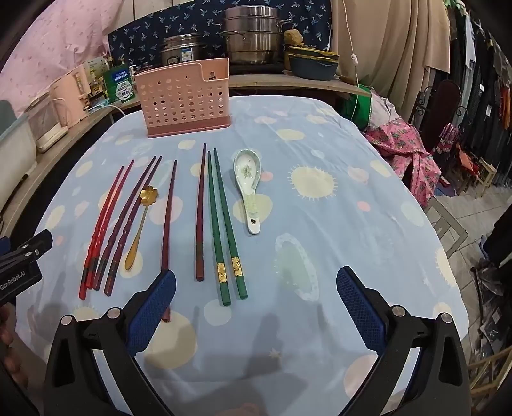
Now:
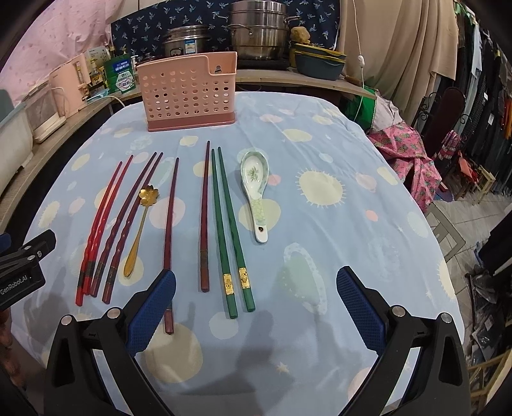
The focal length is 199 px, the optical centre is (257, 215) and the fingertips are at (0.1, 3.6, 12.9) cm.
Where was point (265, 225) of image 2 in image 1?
[257, 218]
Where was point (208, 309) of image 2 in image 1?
[202, 297]
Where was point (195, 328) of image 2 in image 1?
[190, 315]
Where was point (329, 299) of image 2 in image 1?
[320, 285]
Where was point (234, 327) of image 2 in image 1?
[227, 314]
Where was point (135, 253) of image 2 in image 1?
[135, 248]
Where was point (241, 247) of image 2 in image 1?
[234, 239]
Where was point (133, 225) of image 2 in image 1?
[134, 223]
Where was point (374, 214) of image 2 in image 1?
[366, 205]
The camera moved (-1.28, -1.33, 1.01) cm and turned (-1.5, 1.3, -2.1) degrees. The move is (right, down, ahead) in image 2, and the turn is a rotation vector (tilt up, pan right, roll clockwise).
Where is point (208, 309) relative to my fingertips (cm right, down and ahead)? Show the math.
Same point in image 1: (202, 297)
Lens distortion: too large to triangulate
Depth ≈ 15.1 cm
Right of the camera ≈ -4.2 cm
Down from the camera ≈ 8.0 cm
Offset = (right, down, depth) - fingertips = (-4.2, 8.0, 15.1) - (0.1, 3.6, 12.9) = (-4.3, 4.4, 2.2) cm
Is that point where the fingertips would close? no
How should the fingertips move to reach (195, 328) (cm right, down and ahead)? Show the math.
Same point in image 1: (190, 315)
Lens distortion: too large to triangulate
Depth ≈ 13.9 cm
Right of the camera ≈ -5.1 cm
Down from the camera ≈ 9.3 cm
Offset = (right, down, depth) - fingertips = (-5.1, 9.3, 13.9) - (0.1, 3.6, 12.9) = (-5.2, 5.7, 1.0) cm
Is that point where the fingertips would close? no
